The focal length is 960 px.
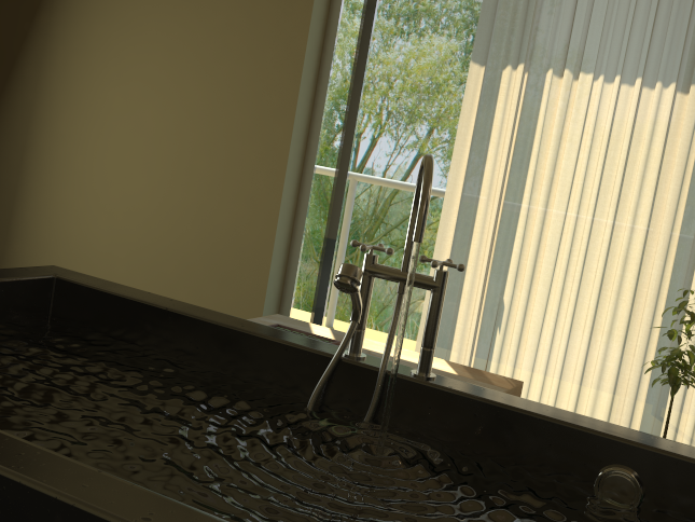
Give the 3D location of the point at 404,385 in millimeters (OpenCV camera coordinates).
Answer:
(118, 256, 1986)

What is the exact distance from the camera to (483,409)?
1912mm

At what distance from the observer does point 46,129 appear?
17.4ft

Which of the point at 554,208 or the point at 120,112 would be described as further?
the point at 120,112

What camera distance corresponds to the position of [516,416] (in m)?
1.88

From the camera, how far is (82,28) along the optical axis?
516cm

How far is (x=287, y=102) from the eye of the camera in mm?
4611

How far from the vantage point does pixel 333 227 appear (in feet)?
15.5

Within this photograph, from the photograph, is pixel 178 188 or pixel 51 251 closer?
pixel 178 188

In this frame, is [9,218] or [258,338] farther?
[9,218]

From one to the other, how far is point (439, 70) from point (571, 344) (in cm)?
140

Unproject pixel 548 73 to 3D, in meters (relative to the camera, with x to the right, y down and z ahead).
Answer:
(0.85, -0.79, 4.01)

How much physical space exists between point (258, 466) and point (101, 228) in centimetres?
374

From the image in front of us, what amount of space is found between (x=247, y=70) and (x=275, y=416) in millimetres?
3065

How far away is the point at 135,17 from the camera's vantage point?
500 centimetres

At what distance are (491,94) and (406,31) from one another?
24.8 inches

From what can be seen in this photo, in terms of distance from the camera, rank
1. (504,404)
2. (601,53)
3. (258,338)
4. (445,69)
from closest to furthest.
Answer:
(504,404)
(258,338)
(601,53)
(445,69)

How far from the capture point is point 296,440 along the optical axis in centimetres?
182

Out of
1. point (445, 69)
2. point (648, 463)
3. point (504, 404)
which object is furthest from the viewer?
point (445, 69)

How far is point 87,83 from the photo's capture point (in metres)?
5.16

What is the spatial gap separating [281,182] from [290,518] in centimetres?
329

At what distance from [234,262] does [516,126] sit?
5.20 feet

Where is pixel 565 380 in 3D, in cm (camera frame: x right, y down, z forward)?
(91, 50, 403)
